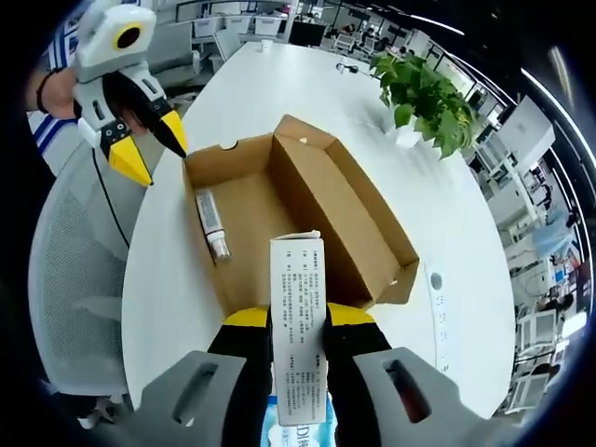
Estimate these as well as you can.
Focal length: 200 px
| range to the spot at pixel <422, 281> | 33 cm. |
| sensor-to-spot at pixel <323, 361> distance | 8 cm. |
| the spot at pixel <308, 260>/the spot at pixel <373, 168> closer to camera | The spot at pixel <308, 260>. |
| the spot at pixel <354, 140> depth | 49 cm. |
